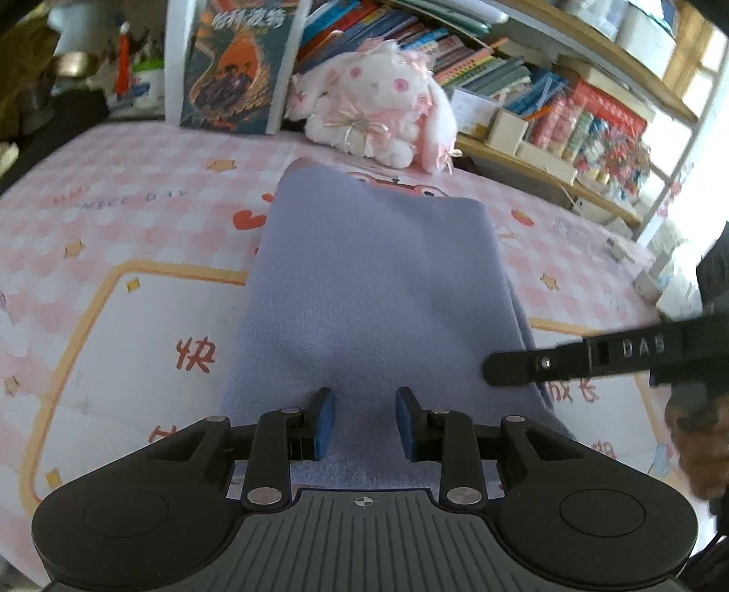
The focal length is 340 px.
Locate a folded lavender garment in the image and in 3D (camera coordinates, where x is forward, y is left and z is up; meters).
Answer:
[374,292], at (0.185, -0.005, 0.012)

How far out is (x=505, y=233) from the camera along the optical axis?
38.6 cm

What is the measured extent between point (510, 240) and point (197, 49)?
0.53 m

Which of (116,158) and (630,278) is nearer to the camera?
(116,158)

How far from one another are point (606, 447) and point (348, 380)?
22.5 cm

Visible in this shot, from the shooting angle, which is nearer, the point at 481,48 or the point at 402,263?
the point at 402,263

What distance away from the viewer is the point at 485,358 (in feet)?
0.57

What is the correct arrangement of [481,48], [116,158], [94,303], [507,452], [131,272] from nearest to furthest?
[507,452] < [94,303] < [131,272] < [116,158] < [481,48]

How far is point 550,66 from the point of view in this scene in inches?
18.98

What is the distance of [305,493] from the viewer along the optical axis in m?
0.06

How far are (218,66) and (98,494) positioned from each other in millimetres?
534

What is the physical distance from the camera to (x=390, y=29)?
401mm

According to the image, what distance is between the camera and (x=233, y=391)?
0.14 meters

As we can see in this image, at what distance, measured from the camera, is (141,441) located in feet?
0.49

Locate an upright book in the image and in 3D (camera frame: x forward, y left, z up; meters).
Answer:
(237, 64), at (0.359, 0.180, 0.353)

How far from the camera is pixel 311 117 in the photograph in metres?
0.41

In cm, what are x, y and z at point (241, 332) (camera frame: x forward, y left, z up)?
(15.3, 5.8, -0.8)

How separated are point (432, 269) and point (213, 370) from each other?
14.8 cm

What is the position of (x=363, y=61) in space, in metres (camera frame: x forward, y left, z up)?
(0.346, 0.003, 0.322)

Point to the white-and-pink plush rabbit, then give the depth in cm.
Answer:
(378, 100), 37.0 cm
